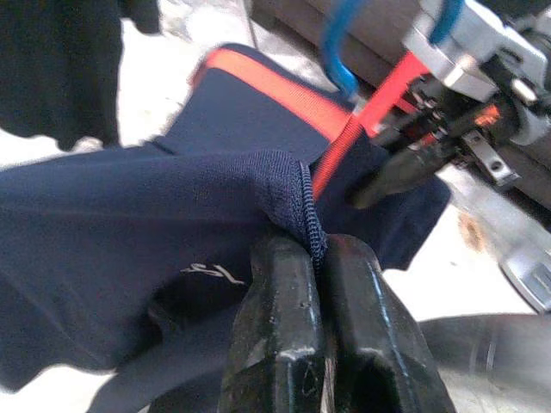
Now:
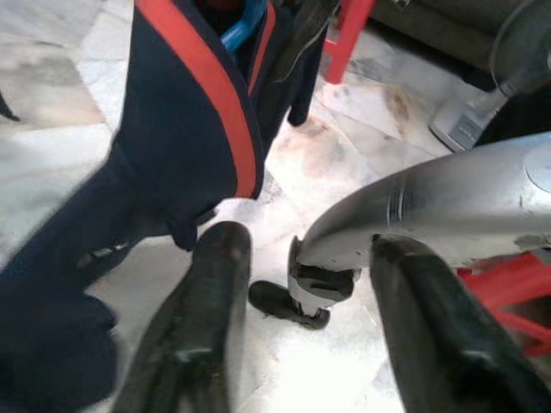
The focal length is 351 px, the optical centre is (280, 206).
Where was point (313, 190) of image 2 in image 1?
hidden
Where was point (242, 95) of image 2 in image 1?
moved
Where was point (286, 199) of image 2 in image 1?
hidden
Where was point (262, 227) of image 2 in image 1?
hidden
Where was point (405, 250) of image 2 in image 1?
on the gripper
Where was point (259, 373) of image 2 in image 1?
out of view
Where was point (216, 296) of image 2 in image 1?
on the gripper
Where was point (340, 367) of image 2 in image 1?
out of view
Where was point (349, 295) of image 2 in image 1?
out of view
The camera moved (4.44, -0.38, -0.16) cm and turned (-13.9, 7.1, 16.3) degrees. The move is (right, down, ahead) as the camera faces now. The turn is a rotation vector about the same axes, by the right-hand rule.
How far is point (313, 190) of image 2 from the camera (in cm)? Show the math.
In image 1: hidden, so can't triangulate
Depth by eye ~ 97.9 cm
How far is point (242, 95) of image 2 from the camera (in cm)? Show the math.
In image 1: it moved, so can't triangulate
Depth by eye ~ 17.7 cm
